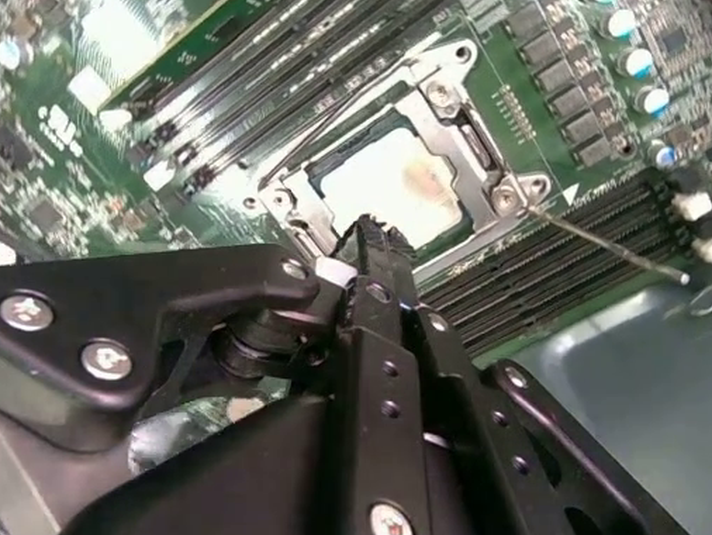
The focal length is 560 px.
Where along the depth axis is the cpu cover at (476, 141), counting from the camera?
Answer:
The camera is 20.0 cm from the cpu cover at (476, 141).
Find the distance between the surface at (490, 37) and the camera.
Answer:
Approximately 18.9 cm.
What distance separates the surface at (111, 211) from the camera?
Answer:
It's roughly 22.2 cm from the lens.
Check whether the distance from the camera to the surface at (308, 341) exceeds 5.6 cm. Answer yes or no.
Answer:
Yes.
Please tell me the depth of the surface at (597, 169) as seen from the camera.
Answer:
Depth: 20.8 cm.
How far does the surface at (199, 123) lie from the point of view of this shot?
Answer:
Approximately 20.2 cm.
